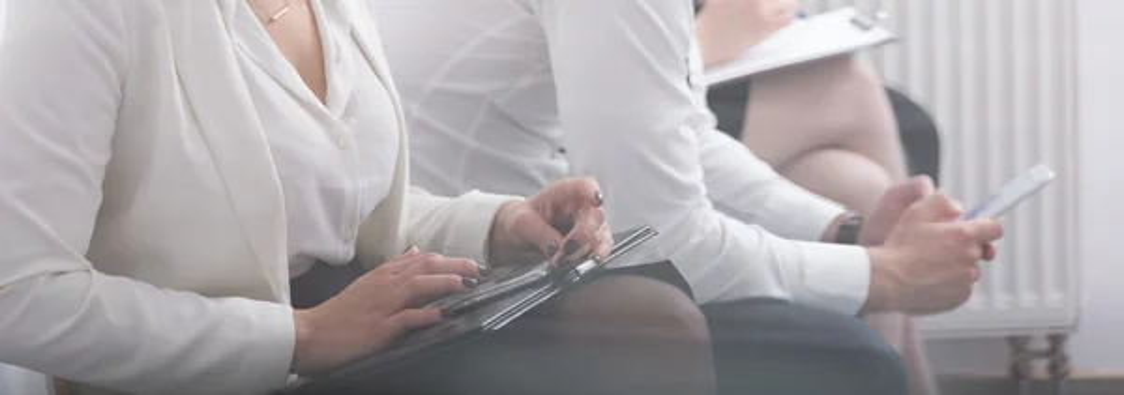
(1) What depth would a depth sensor at the camera report for point (x=489, y=246)?
A: 5.4 m
B: 2.5 m
Solution: B
(2) I'm wondering how far point (x=857, y=143) is from point (x=890, y=296).
A: 0.7 m
B: 1.1 m
C: 0.4 m
D: 0.2 m
Solution: D
(3) What's the depth to point (x=890, y=296)?
A: 4.0 m
B: 1.8 m
C: 1.2 m
D: 2.7 m
Solution: D
(4) The clipboard located at (x=806, y=43) closer than 6 m to the lens?
A: No
B: Yes
Solution: B
(5) Estimate the real-world distance between point (x=489, y=246) and the clipboard located at (x=806, y=43).
A: 2.2 m
B: 1.4 m
C: 0.8 m
D: 0.5 m
Solution: D
(6) Give me the range from the camera to point (x=1108, y=240).
A: 1.8 m
B: 2.7 m
Solution: B
(7) What is the distance between the camera and point (x=857, y=143)?
A: 13.1 m
B: 2.7 m
C: 6.0 m
D: 1.3 m
Solution: B
